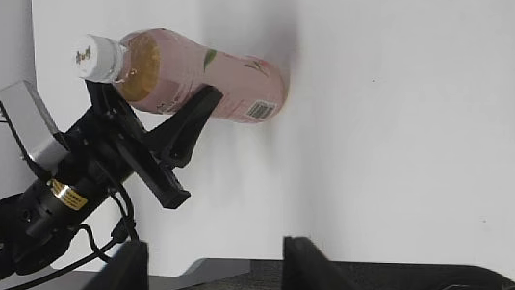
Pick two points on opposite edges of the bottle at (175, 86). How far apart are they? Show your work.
Real size ≈ 6.1 cm
Edge pixels: (167, 113), (190, 39)
Size in pixels = √((190 - 167)² + (113 - 39)²) = 77 px
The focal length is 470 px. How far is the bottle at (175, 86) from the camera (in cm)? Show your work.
Distance from the camera = focal length × real size / size in pixels = 470 × 6.1 / 77 = 37.2 cm
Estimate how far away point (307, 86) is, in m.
0.454
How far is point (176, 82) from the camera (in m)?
0.356
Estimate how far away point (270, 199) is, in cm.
49.0
